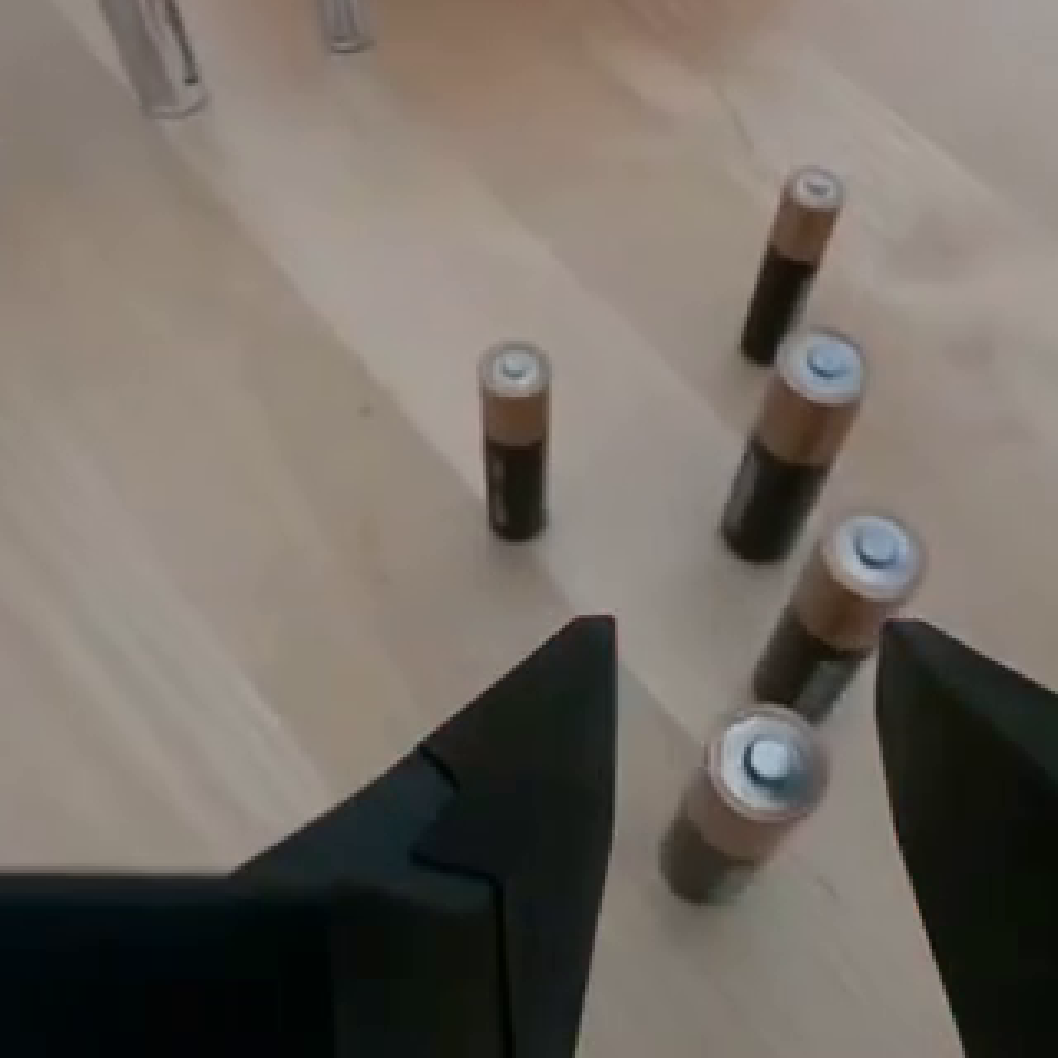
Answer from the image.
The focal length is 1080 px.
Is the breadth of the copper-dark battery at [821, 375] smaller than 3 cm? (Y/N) Y
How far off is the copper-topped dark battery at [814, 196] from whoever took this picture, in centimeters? Estimated at 18 cm.
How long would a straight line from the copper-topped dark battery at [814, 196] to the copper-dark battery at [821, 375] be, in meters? About 0.04 m.
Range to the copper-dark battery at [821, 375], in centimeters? The depth is 15 cm.
